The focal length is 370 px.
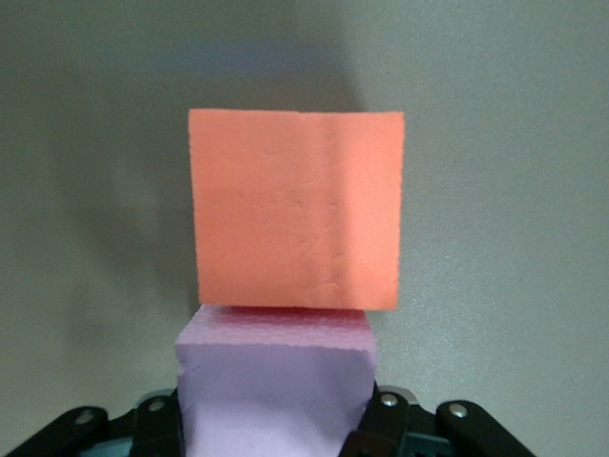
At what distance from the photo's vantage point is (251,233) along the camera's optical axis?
109mm

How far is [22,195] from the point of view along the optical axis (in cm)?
17.3

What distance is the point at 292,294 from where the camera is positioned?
112mm

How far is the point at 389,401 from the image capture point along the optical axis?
0.369 ft

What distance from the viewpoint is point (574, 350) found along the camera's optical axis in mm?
170

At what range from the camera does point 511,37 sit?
0.151m

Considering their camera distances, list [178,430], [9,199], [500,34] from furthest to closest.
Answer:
1. [9,199]
2. [500,34]
3. [178,430]

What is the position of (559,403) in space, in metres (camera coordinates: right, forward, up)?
(0.121, 0.175, -0.083)

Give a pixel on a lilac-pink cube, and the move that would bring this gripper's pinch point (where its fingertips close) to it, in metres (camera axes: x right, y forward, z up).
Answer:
(276, 381), offset (0.002, -0.057, 0.016)

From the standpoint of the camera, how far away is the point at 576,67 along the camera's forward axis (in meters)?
0.152

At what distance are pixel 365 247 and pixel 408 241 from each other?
0.065 metres

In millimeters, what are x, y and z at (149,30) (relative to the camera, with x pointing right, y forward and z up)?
(-68, 159, 87)

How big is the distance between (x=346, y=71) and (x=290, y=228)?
0.086 metres

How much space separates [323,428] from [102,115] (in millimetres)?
158

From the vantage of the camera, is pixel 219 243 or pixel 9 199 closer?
pixel 219 243

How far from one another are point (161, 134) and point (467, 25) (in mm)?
139

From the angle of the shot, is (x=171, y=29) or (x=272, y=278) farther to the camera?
(x=171, y=29)

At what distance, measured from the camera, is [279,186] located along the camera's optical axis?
10.6 centimetres
